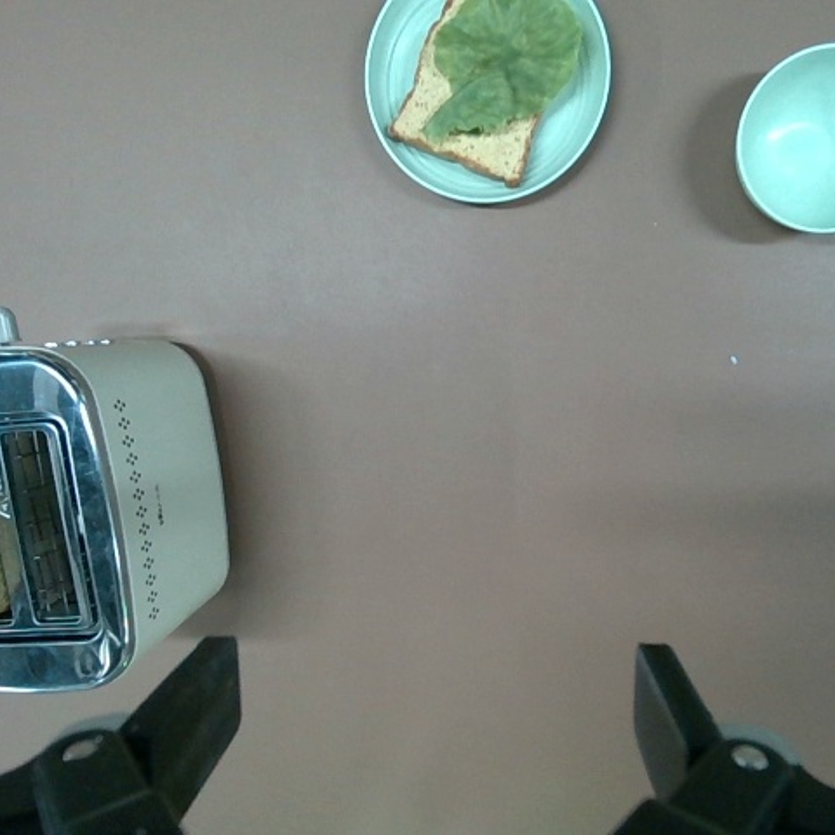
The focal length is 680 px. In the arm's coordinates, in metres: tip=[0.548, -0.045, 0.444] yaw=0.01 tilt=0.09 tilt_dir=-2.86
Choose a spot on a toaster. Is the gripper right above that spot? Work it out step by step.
Toaster: at (84, 505)
Where the gripper would land: (513, 437)
Offset right in the picture ≈ -0.292 m
Offset up in the picture ≈ -0.022 m
Picture right, in the arm's axes = (cos(yaw), sin(yaw)) = (cos(0.01), sin(0.01)) = (1.000, 0.010)
Picture up, in the arm's axes = (-sin(yaw), cos(yaw)) = (-0.010, 1.000)
Move = offset right × picture right + offset up × picture up = -0.292 × (1.000, 0.010) + (-0.022) × (-0.010, 1.000) = (-0.292, -0.025) m
Goal = tip + move = (0.548, -0.045) + (-0.292, -0.025) = (0.256, -0.070) m
Length of the move = √((-0.292)² + (-0.025)²) = 0.293 m
Lined up (within 0.02 m)? 0.293 ≥ 0.02, so no
